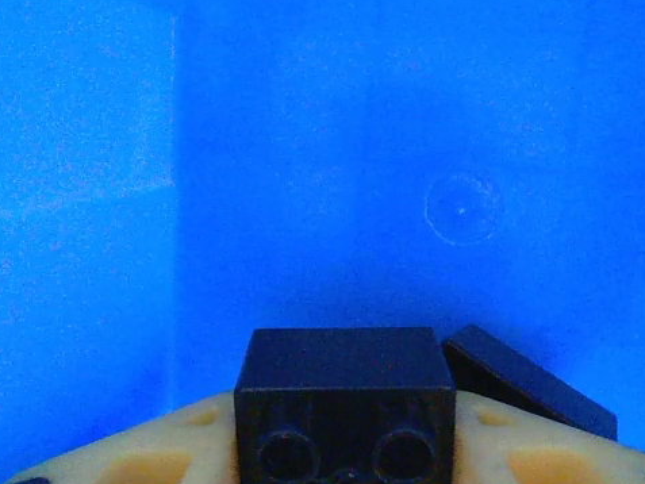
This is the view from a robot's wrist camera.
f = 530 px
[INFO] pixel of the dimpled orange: Can't see any dimpled orange
[INFO] can see the black lego cube: True
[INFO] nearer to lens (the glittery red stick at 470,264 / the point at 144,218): Not found
